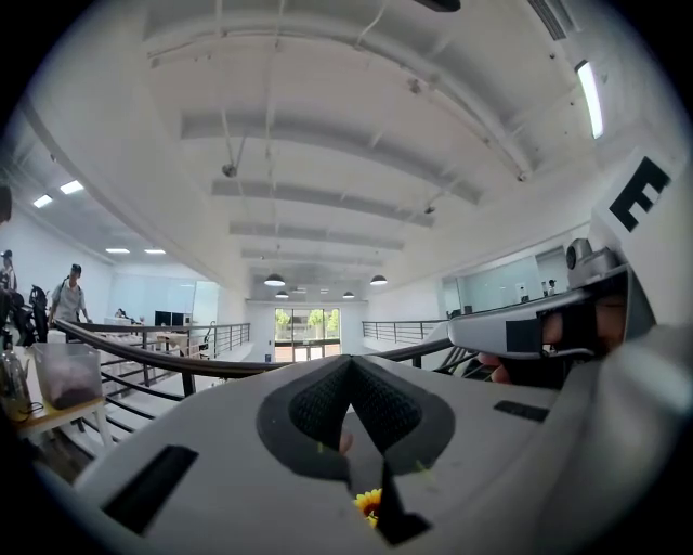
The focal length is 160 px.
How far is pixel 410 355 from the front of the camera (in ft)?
3.295

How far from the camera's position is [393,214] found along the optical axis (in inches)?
164.10

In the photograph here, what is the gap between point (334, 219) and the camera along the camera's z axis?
4.362m

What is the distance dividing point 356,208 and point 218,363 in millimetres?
3838

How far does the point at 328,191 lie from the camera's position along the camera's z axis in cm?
339.1

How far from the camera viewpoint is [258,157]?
2.222 m

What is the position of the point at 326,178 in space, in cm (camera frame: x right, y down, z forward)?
(-42.4, -191.6, 297.7)

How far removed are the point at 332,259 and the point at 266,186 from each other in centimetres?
372.4

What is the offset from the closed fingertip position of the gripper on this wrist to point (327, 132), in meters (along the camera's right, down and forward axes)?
(-0.304, -2.124, 1.839)

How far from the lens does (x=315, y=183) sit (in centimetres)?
310.7

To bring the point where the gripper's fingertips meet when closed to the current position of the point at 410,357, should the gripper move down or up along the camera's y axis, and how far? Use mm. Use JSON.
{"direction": "down", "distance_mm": 502}

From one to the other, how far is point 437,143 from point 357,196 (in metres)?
2.010

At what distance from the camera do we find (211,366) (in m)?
0.622

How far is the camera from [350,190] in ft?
11.091

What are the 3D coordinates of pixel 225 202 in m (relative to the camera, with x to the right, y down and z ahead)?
(-2.741, -1.636, 3.026)

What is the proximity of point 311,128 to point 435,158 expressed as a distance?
2179 mm

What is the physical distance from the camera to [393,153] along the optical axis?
7.757 ft

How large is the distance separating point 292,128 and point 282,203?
74.67 inches

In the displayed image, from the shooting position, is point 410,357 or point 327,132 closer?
point 410,357

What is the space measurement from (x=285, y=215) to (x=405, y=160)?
3046 millimetres

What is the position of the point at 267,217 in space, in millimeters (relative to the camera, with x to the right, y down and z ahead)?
(-2062, -1489, 3886)
